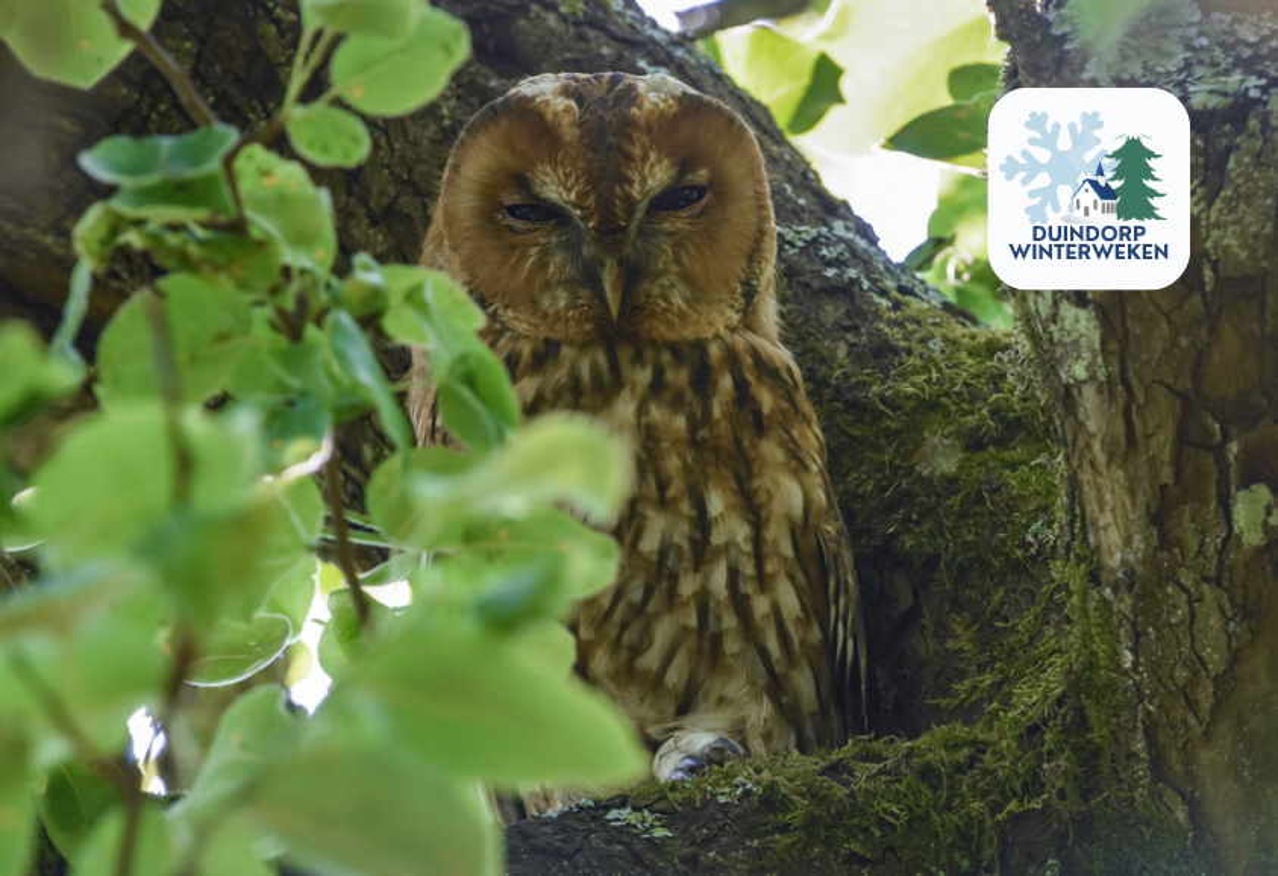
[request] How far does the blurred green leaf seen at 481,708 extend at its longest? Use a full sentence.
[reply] Tip to tip, the blurred green leaf seen at 481,708 measures about 6.1 cm.
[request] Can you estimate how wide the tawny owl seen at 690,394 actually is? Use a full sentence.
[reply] Width-wise, the tawny owl seen at 690,394 comes in at 15.4 cm.
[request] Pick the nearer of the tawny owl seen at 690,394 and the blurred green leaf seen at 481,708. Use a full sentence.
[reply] Between the tawny owl seen at 690,394 and the blurred green leaf seen at 481,708, the one closer to the camera is the blurred green leaf.
